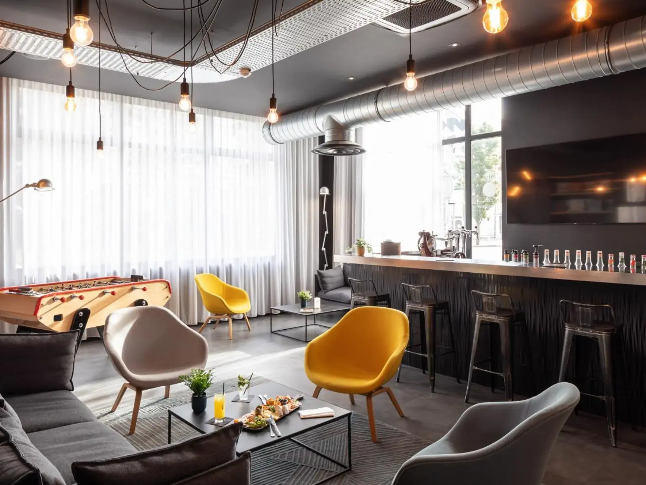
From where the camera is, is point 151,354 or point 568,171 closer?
point 151,354

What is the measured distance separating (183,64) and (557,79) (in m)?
3.45

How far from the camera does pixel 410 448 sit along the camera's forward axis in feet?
10.5

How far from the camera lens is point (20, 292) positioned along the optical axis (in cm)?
459

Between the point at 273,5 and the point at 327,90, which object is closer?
the point at 273,5

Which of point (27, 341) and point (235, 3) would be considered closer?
point (27, 341)

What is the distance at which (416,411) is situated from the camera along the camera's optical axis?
12.6ft

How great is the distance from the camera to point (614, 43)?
3994mm

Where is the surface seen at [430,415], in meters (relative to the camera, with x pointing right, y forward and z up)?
(0.82, 3.76, -1.32)

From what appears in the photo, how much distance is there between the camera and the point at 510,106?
6434 mm

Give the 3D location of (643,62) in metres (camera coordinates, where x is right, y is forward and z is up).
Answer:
(2.59, 3.98, 1.45)

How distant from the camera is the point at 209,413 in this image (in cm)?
286

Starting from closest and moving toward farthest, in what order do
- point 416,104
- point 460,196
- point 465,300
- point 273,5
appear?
1. point 273,5
2. point 465,300
3. point 416,104
4. point 460,196

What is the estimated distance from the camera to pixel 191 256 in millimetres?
7116

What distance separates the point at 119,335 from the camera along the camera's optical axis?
148 inches

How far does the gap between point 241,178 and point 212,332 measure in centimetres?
241

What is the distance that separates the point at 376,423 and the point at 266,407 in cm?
113

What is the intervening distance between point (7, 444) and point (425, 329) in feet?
11.9

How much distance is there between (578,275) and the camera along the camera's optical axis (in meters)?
3.62

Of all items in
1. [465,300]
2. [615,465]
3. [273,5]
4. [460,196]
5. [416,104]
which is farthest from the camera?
[460,196]

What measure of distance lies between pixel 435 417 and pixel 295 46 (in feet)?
10.4

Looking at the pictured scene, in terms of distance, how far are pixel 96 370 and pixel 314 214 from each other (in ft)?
15.2

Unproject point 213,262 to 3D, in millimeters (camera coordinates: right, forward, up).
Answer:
(-1639, 7375, -301)
